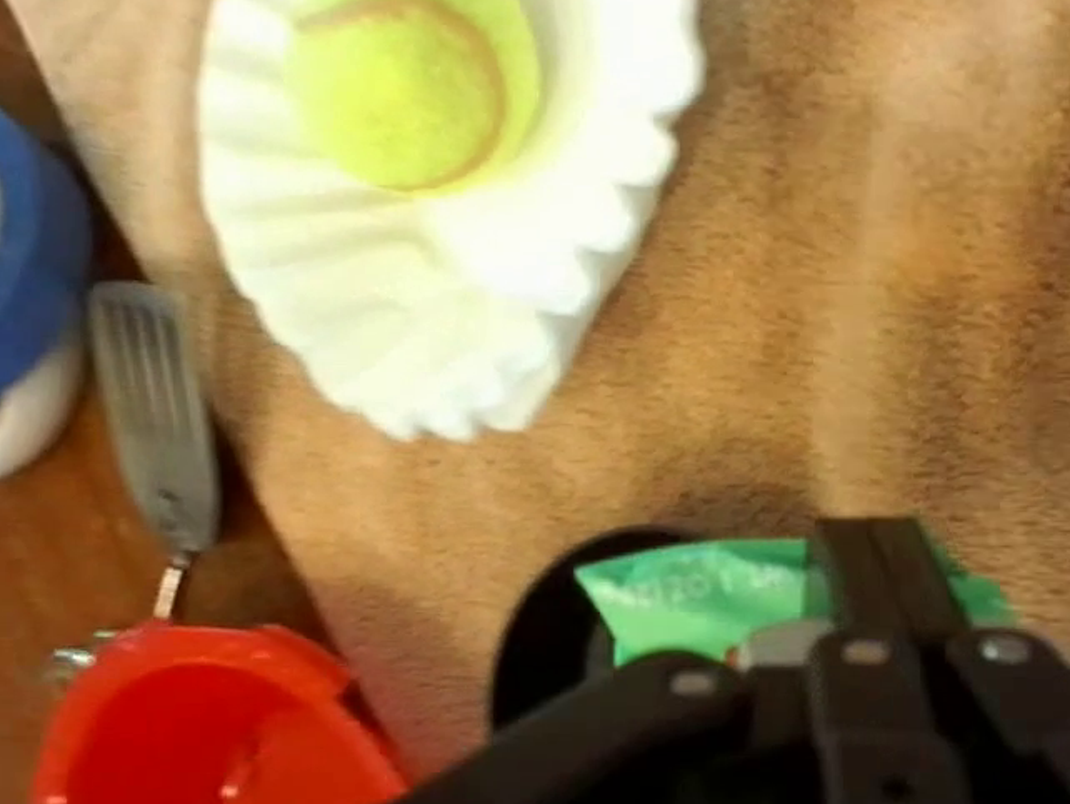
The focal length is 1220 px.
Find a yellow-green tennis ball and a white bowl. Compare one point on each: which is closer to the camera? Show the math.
Yellow-green tennis ball: at (415, 87), depth: about 29.8 cm
White bowl: at (430, 292), depth: about 34.7 cm
Depths: 29.8 < 34.7
Closer: yellow-green tennis ball
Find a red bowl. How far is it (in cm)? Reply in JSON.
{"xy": [215, 754], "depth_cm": 40.0}
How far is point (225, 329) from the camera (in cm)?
39.0
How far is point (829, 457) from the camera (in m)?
0.316
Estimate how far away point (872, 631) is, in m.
0.132
